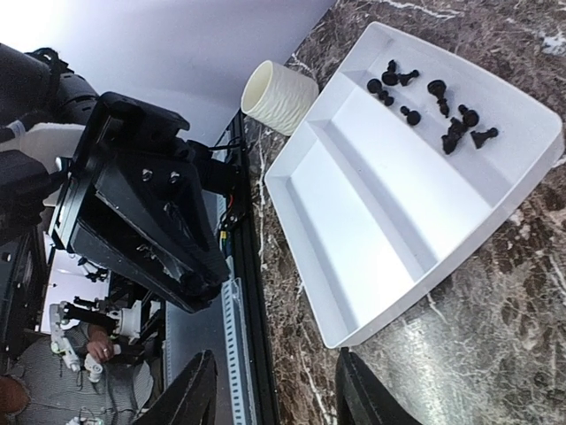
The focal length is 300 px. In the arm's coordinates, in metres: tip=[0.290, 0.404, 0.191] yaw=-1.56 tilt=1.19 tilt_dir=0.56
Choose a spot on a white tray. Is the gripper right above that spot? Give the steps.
White tray: at (382, 212)
Going straight down, the gripper lands at: (462, 342)
Gap right in the image ~ -0.055 m
Gap up in the image ~ 0.132 m
Image right, in the arm's axes = (cos(yaw), sin(yaw)) = (cos(-1.56), sin(-1.56)) = (0.011, -1.000)
Image up, in the arm's axes = (-sin(yaw), cos(yaw)) = (1.000, 0.011)
Move = gap right * image right + gap up * image up = -0.055 * (0.011, -1.000) + 0.132 * (1.000, 0.011) = (0.131, 0.056) m
Goal = tip + move = (0.290, 0.404) + (0.131, 0.056) = (0.421, 0.460) m
Distance to move = sqrt(0.131**2 + 0.056**2) = 0.142 m
Lined up (within 0.02 m)? 0.142 >= 0.02, so no
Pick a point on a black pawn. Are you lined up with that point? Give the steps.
Black pawn: at (413, 117)
Going straight down, the gripper lands at: (462, 342)
Gap right in the image ~ 0.009 m, ignoring height (the point only appears left of the landing spot because of the viewpoint)
Gap up in the image ~ 0.211 m
Image right, in the arm's axes = (cos(yaw), sin(yaw)) = (cos(-1.56), sin(-1.56)) = (0.011, -1.000)
Image up, in the arm's axes = (-sin(yaw), cos(yaw)) = (1.000, 0.011)
Move = gap right * image right + gap up * image up = 0.009 * (0.011, -1.000) + 0.211 * (1.000, 0.011) = (0.211, -0.007) m
Goal = tip + move = (0.290, 0.404) + (0.211, -0.007) = (0.501, 0.397) m
Distance to move = sqrt(0.211**2 + (-0.007)**2) = 0.211 m
Lined up (within 0.02 m)? 0.211 >= 0.02, so no
